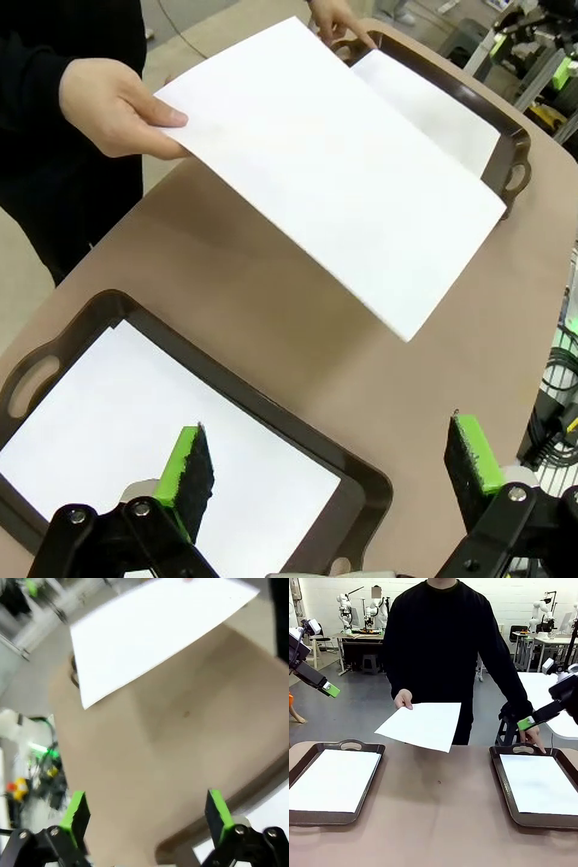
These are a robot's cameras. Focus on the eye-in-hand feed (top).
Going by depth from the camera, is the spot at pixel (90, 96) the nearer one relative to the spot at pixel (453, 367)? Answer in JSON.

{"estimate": true}

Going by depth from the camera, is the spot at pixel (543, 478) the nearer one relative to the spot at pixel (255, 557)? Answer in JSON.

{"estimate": false}

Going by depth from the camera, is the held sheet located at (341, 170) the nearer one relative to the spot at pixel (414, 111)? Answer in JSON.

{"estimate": true}

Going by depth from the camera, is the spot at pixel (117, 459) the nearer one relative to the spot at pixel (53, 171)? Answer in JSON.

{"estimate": true}

